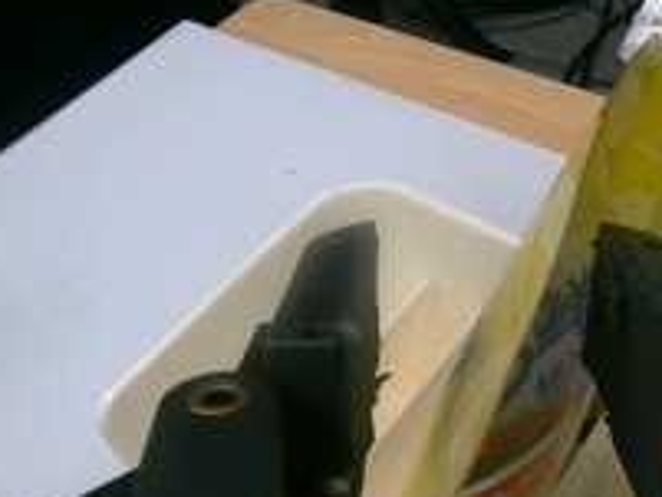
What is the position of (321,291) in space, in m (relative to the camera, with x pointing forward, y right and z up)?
(0.086, -0.001, -0.005)

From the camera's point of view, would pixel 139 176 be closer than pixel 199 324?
No

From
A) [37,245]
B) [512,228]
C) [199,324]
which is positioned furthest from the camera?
[37,245]

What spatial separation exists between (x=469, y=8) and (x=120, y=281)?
4.450 ft

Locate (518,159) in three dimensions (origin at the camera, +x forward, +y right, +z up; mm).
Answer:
(389, 105, 49)

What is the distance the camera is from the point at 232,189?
0.419 meters

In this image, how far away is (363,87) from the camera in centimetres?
45.3

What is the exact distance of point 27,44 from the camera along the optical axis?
1130mm

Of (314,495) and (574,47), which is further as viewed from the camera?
(574,47)

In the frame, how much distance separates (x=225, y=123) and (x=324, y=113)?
0.063 metres

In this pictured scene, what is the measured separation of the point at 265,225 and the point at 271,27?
0.707 ft

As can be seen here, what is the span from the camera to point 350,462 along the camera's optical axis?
78mm

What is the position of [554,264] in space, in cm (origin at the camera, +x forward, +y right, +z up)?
(9.8, 3.1, -0.2)

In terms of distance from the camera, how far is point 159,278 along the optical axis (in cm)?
38.7

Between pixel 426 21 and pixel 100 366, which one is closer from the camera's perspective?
pixel 100 366

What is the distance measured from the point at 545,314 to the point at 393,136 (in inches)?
12.33

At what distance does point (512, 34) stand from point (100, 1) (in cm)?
84.8

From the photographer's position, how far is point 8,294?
1.322 ft

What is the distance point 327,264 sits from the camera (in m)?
0.094

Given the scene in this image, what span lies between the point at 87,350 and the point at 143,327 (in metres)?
0.028

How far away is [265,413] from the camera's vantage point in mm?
68

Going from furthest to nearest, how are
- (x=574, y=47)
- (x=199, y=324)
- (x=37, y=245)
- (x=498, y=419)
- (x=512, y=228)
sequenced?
1. (x=574, y=47)
2. (x=37, y=245)
3. (x=512, y=228)
4. (x=199, y=324)
5. (x=498, y=419)

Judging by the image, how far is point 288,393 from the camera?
76mm
